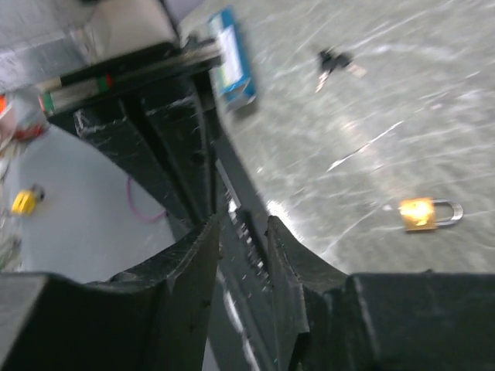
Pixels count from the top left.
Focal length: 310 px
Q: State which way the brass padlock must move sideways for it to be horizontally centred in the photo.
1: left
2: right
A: 1
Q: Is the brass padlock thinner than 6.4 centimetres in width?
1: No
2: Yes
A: 2
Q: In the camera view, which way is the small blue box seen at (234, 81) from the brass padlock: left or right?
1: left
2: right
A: 1
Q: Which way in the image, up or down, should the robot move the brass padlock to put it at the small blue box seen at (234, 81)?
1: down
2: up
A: 2
